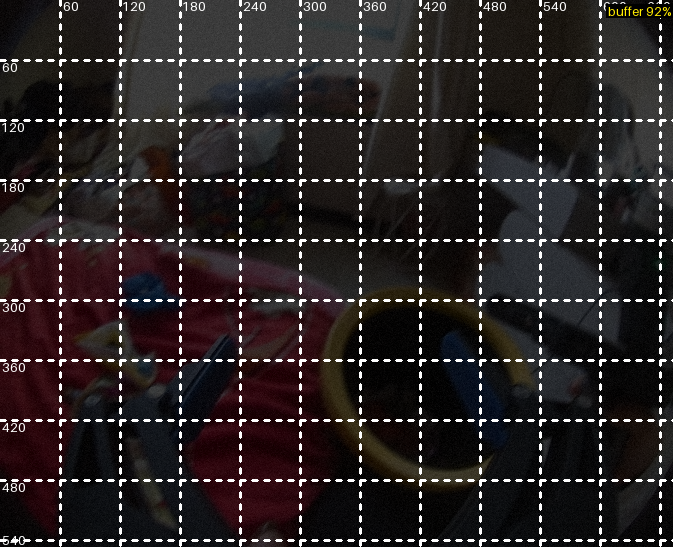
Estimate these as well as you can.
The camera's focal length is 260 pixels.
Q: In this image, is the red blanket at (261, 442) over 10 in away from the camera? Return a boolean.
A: False
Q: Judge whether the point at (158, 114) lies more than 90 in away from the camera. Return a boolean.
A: False
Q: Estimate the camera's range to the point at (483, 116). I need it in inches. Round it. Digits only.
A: 42
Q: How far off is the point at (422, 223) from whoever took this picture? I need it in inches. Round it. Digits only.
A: 49
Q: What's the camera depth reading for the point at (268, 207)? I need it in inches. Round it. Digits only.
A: 46
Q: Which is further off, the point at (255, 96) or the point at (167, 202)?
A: point at (167, 202)
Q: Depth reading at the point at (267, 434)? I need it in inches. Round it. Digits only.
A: 7
